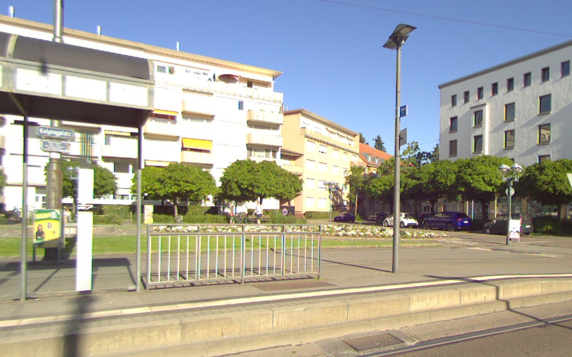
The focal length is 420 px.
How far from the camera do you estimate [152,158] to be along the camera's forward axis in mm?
48369

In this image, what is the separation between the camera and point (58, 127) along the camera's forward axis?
416 inches

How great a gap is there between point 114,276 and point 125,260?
2.81 m

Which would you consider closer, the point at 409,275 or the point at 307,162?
the point at 409,275

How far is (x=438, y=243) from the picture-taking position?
17841 millimetres

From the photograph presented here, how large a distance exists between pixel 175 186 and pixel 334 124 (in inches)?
1830

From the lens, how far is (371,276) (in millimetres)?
6890

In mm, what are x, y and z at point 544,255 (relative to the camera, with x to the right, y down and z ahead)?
(8840, 2486, 13251)

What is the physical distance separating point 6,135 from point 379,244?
40895 millimetres

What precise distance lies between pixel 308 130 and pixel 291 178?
27227mm

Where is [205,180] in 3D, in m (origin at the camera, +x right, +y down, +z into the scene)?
(-6.22, 0.20, 34.07)

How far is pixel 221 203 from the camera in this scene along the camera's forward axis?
52.1 meters

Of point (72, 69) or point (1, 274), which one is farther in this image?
point (1, 274)

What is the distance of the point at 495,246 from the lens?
16.4 m

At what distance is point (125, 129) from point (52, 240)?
5.72 metres

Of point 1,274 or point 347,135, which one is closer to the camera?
point 1,274

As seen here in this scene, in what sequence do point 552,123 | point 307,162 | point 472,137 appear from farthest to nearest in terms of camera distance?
point 307,162 > point 472,137 > point 552,123

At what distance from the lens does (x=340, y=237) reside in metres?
18.6

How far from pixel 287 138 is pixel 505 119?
102ft

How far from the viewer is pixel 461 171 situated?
34.2 m

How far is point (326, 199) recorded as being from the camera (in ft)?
229

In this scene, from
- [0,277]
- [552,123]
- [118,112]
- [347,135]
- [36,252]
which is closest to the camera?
[118,112]

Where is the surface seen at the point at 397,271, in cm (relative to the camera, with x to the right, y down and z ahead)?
(209, 167, 757)
